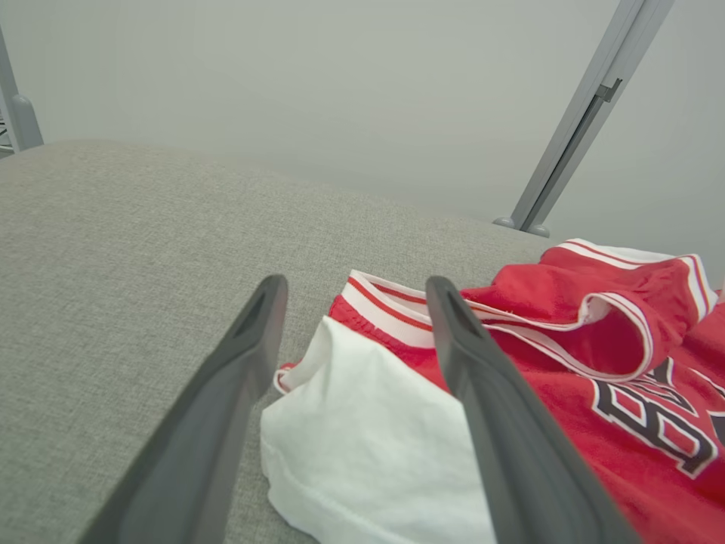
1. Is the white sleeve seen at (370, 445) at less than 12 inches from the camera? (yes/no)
Yes
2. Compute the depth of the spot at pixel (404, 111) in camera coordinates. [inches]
23.3 inches, roughly.
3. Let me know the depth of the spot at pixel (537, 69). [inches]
It's about 20.6 inches away.
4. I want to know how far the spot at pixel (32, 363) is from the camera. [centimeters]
The camera is 17.6 centimeters from the spot at pixel (32, 363).
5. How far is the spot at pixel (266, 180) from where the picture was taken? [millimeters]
I'd say 376 millimeters.
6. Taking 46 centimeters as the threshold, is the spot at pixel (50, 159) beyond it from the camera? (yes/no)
No
